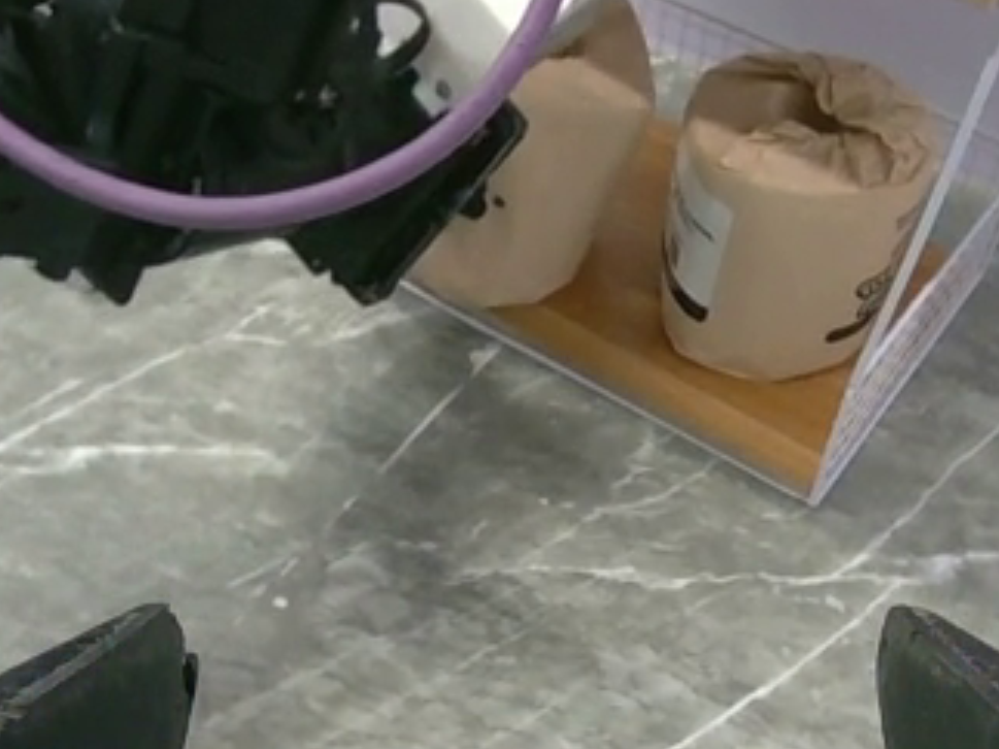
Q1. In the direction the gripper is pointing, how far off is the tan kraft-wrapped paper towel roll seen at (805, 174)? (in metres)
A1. 0.327 m.

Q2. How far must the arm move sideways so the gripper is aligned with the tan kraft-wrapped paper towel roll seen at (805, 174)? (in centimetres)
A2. Right: 9.7 cm.

